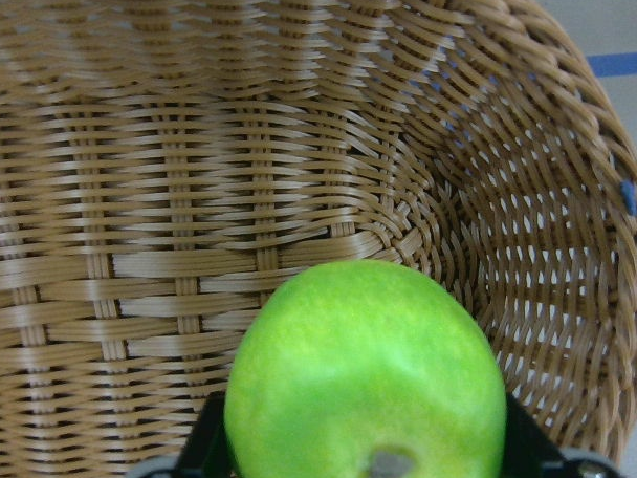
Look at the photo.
<question>Are the camera and pixel (x=555, y=106) separated by more than 8 centimetres? Answer in JSON.</question>
<answer>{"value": true}</answer>
<question>At what distance from the camera does pixel (x=497, y=258) appear? (Unit: centimetres) Round it. Answer in JSON.</question>
<answer>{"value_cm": 21}</answer>
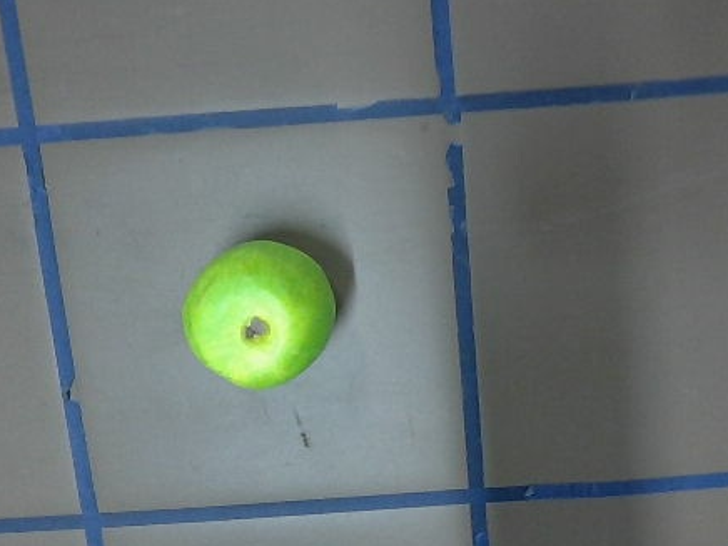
<question>Are the camera and pixel (x=94, y=339) separated by more than 80 centimetres? Answer in JSON.</question>
<answer>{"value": false}</answer>
<question>At what distance from the camera does pixel (x=264, y=438) appear? (Unit: centimetres) Round it. Answer in JSON.</question>
<answer>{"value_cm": 48}</answer>
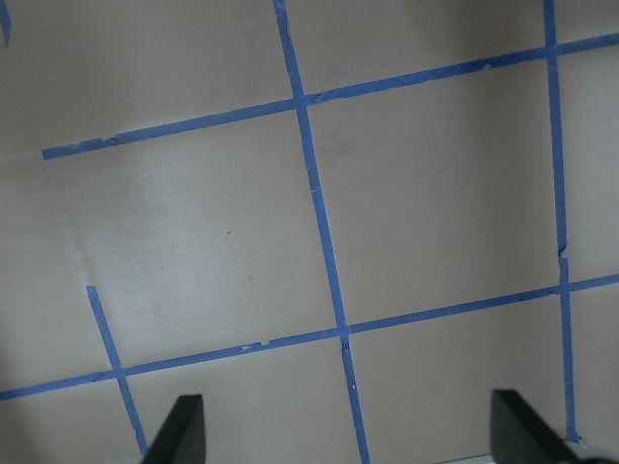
<question>Are the camera and pixel (x=249, y=283) separated by more than 23 centimetres? Answer in JSON.</question>
<answer>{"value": true}</answer>
<question>At what distance from the camera does pixel (x=356, y=42) appear? (Unit: centimetres) Round it. Answer in JSON.</question>
<answer>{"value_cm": 43}</answer>
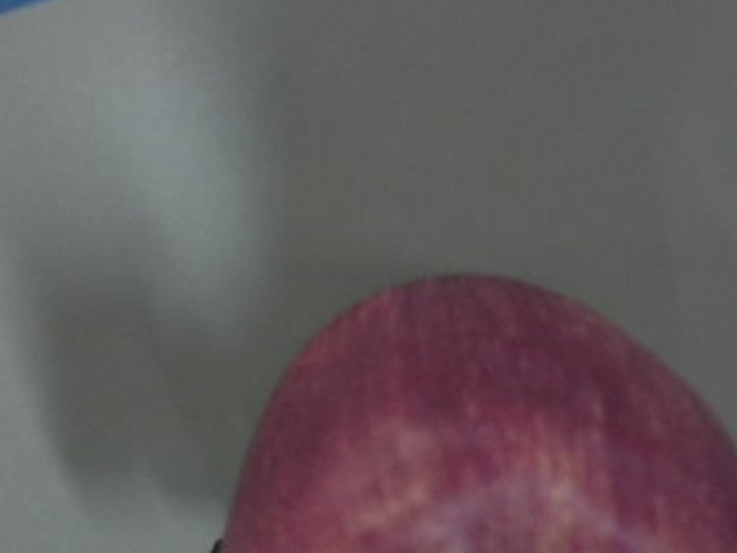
<question>Are the camera and pixel (x=644, y=419) separated by more than 20 centimetres? Answer in JSON.</question>
<answer>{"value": false}</answer>
<question>At what distance from the camera does pixel (x=696, y=380) appear? (Unit: centimetres) Round it. Answer in JSON.</question>
<answer>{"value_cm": 15}</answer>
